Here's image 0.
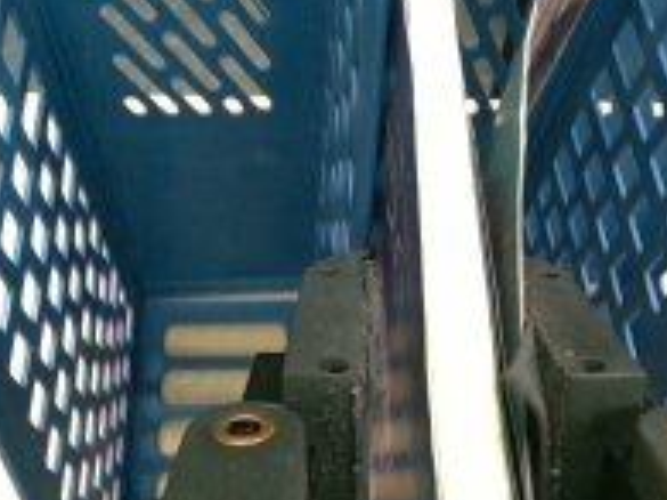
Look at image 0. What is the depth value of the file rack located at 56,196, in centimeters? 22.7 cm
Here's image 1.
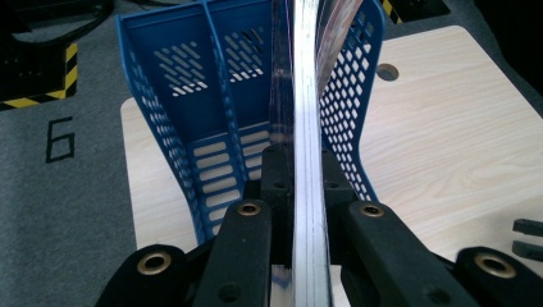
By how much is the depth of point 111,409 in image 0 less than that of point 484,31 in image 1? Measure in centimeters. 117.9 cm
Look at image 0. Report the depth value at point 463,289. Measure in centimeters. 7.5 cm
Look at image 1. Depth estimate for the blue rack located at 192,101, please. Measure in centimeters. 41.4 cm
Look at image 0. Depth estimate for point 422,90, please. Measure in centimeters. 9.4 cm
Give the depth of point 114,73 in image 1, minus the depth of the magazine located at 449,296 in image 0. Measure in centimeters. 127.1 cm
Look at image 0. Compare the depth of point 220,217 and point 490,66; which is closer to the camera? point 490,66
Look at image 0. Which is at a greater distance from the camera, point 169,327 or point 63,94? point 169,327
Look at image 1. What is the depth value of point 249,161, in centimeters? 49.9 cm
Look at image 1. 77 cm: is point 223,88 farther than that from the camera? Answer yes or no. no
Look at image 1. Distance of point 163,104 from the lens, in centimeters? 37.9 cm
